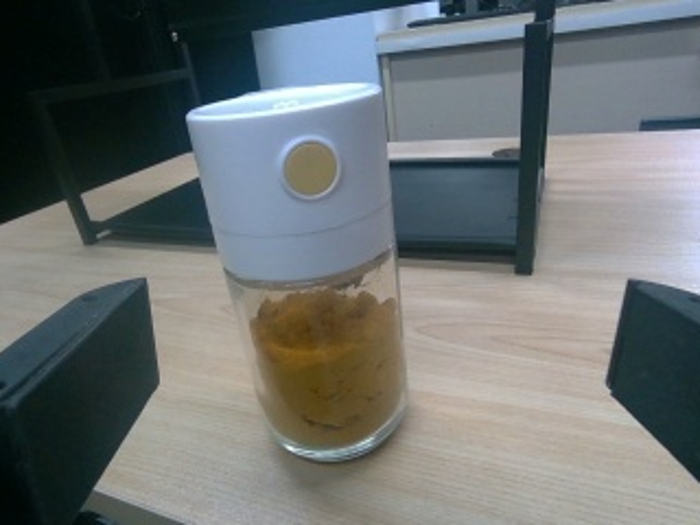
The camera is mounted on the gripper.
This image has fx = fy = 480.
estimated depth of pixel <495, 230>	345 millimetres
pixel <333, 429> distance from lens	170 millimetres
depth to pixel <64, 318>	76 millimetres
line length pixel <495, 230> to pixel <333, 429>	223 millimetres
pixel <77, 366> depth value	68 millimetres
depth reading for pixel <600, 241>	331 millimetres
